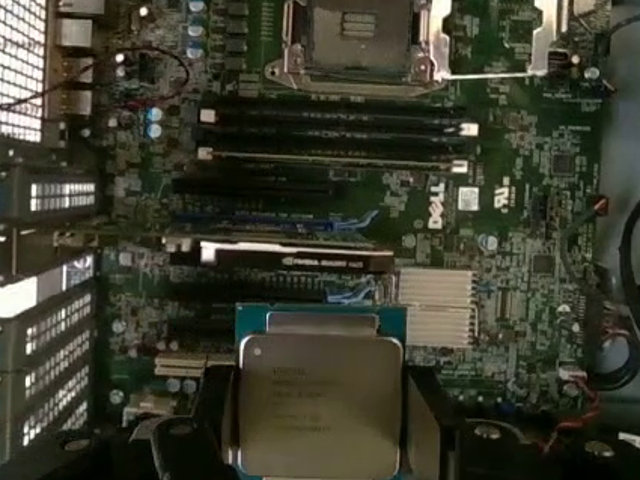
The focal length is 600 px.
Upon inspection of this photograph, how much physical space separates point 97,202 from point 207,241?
0.10m

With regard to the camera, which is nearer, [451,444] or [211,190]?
[451,444]

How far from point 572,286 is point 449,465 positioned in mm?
267

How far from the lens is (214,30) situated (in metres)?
0.33

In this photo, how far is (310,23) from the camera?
12.97 inches

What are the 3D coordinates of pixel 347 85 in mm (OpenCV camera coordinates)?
(15, -88, 336)

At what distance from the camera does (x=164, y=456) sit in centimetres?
10.2

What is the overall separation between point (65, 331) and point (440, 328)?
8.03 inches

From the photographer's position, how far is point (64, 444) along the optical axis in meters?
0.10

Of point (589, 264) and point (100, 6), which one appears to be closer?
point (100, 6)

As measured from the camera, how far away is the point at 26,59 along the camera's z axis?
26.6 centimetres

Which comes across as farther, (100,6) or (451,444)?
(100,6)

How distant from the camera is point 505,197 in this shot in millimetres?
351

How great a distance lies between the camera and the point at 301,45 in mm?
330

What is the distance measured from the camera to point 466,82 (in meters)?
0.34

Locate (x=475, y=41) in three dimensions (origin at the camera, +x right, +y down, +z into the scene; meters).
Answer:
(0.088, -0.114, 0.341)

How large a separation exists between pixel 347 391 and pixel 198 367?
0.19m

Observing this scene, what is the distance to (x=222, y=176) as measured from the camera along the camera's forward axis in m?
0.34

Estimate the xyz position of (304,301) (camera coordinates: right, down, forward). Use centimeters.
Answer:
(-0.9, 3.4, 33.9)

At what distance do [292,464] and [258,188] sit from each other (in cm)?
19.5

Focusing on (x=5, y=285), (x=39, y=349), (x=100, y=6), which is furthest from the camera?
(x=100, y=6)

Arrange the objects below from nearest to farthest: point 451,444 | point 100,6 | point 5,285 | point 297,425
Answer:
point 451,444, point 297,425, point 5,285, point 100,6

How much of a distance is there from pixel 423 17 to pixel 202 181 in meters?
0.15
